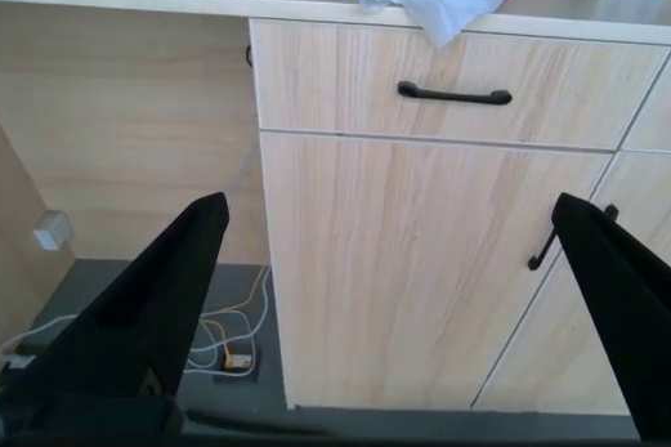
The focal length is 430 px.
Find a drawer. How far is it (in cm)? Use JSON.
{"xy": [330, 67], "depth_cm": 45.3}
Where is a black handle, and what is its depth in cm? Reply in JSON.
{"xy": [499, 98], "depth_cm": 46.7}
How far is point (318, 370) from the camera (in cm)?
88.8
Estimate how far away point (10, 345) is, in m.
1.109
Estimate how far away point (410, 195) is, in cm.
57.3
